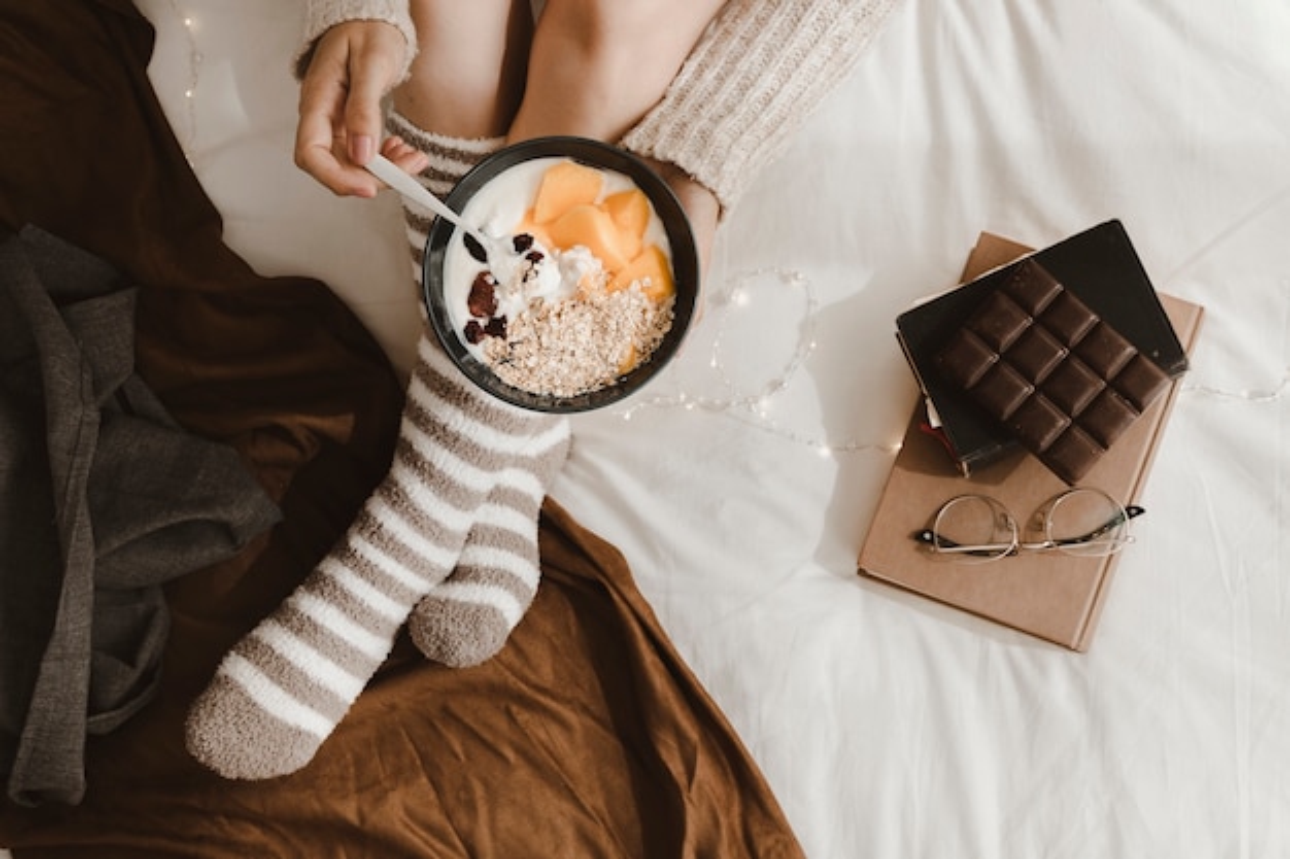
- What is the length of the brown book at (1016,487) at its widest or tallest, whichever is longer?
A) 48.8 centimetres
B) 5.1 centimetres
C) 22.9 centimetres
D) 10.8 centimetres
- C
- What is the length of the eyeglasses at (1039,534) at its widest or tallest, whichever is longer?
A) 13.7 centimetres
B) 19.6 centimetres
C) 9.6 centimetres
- A
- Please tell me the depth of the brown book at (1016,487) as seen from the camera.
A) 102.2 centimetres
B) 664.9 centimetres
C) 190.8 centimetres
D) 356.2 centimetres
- A
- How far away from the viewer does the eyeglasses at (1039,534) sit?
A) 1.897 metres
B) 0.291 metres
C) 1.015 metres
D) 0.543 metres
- C
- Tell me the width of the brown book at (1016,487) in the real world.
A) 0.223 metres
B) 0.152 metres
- B
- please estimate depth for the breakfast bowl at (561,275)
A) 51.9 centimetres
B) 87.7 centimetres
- B
